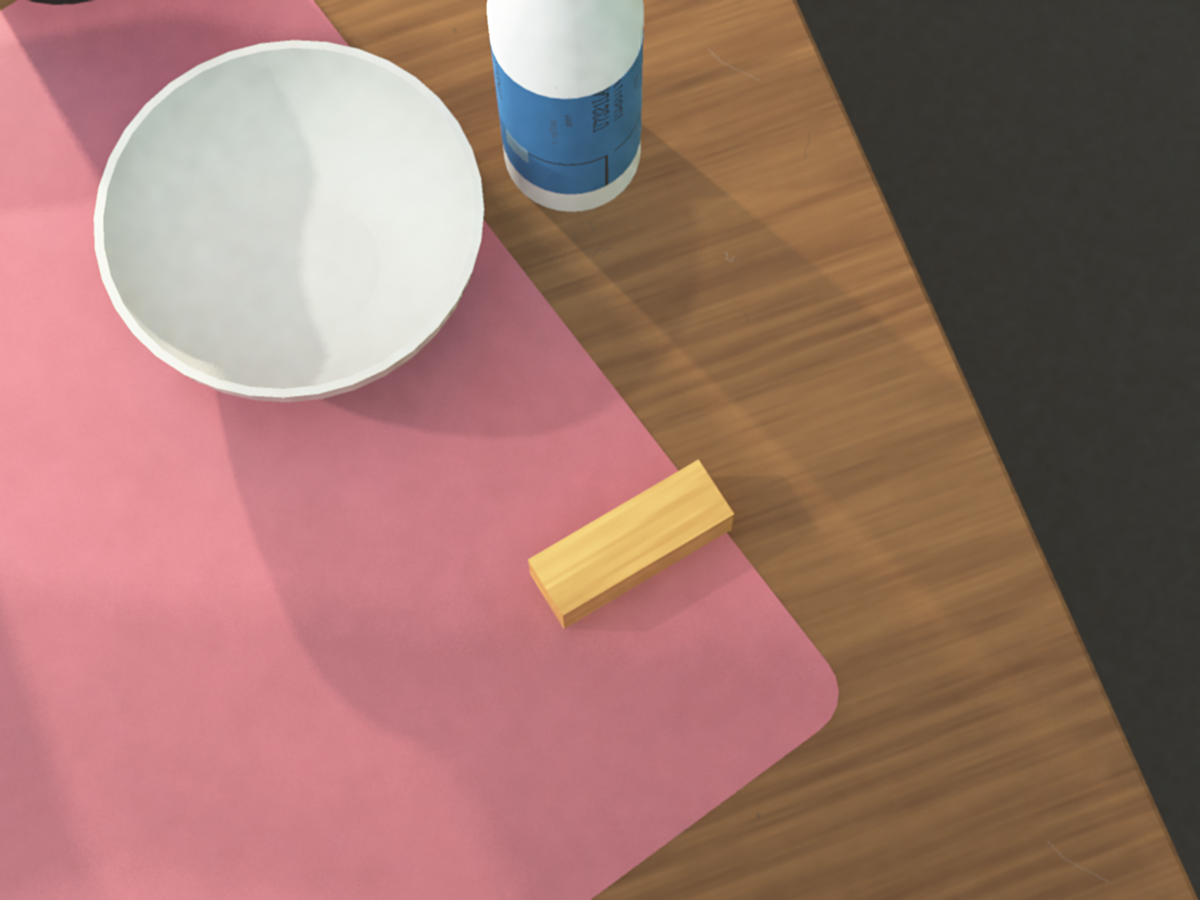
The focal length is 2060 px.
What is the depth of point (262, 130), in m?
0.760
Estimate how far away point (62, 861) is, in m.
0.697
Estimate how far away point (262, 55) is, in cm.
73.6
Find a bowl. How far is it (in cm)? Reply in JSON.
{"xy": [289, 220], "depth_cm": 76.5}
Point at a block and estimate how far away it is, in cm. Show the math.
Position in the image: (631, 543)
Endpoints: (543, 595), (718, 492)
Apparent size = √((718 − 543)² + (595 − 492)²) = 203 px
Physical size ≈ 7.1 cm
Distance = focal length × physical size / apparent size = 2060 × 7.1 / 203 = 72.0 cm
